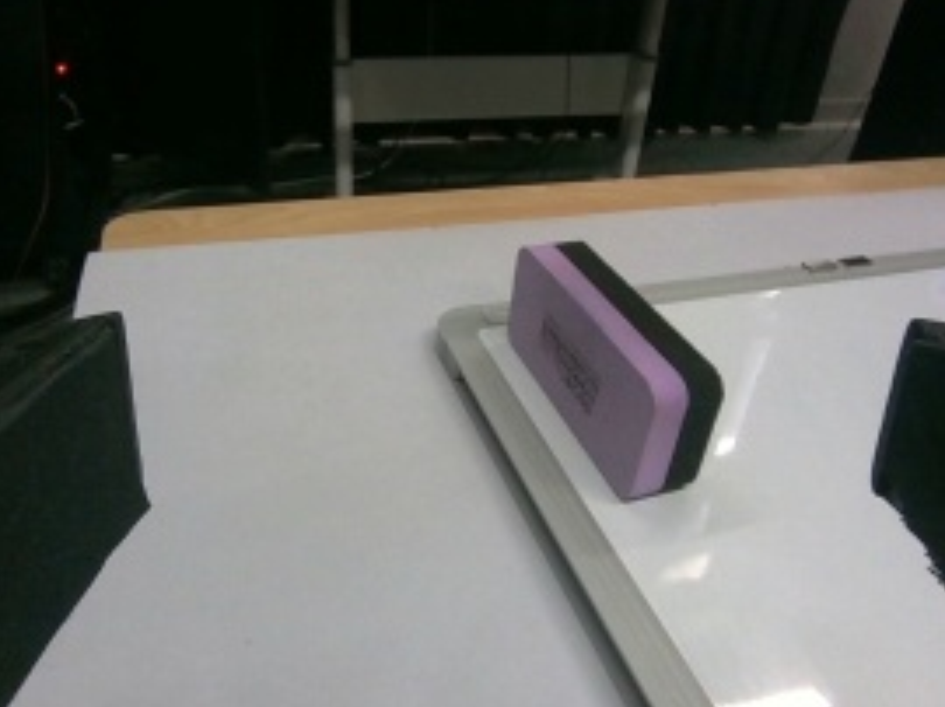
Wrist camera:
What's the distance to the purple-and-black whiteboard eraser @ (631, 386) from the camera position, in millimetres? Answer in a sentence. The estimated depth of the purple-and-black whiteboard eraser @ (631, 386) from the camera is 252 millimetres.
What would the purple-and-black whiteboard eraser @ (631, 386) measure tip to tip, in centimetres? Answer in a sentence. The maximum extent of the purple-and-black whiteboard eraser @ (631, 386) is roughly 11.0 centimetres.
